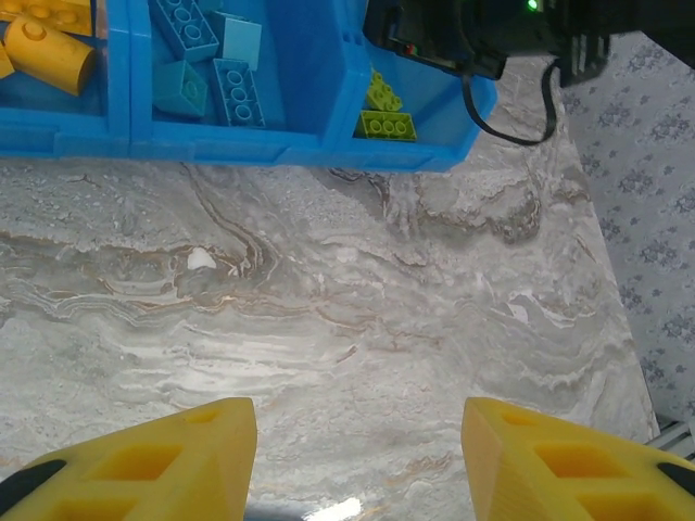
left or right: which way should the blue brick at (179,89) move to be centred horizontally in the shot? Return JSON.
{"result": "right"}

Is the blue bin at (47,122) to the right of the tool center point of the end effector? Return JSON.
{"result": false}

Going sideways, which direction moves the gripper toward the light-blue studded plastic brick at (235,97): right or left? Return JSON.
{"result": "left"}

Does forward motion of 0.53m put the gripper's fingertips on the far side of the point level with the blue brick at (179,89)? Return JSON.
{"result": true}

